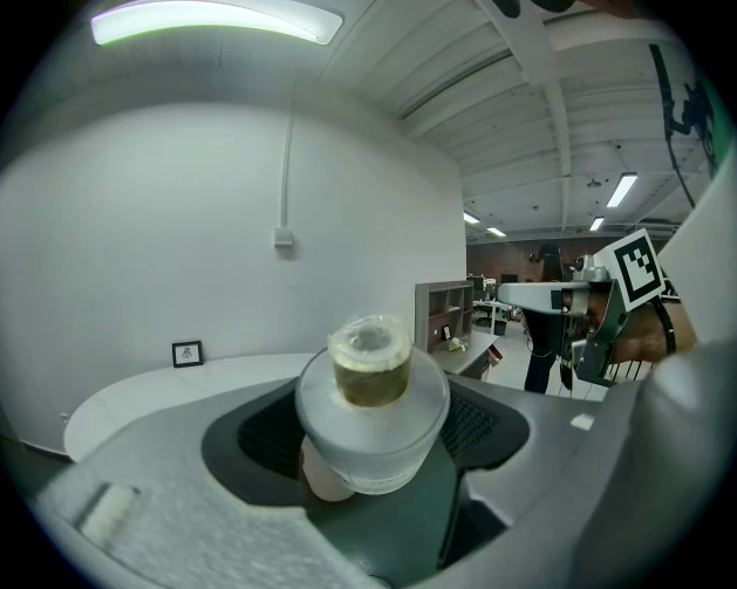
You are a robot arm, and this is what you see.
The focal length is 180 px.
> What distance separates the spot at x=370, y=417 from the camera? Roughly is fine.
approx. 6 centimetres
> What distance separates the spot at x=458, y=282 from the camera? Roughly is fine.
approx. 178 centimetres
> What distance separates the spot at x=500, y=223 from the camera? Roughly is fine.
approx. 453 centimetres
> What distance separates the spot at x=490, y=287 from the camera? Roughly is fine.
approx. 386 centimetres
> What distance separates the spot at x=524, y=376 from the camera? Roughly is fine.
approx. 191 centimetres
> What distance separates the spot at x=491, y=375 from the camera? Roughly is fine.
approx. 212 centimetres
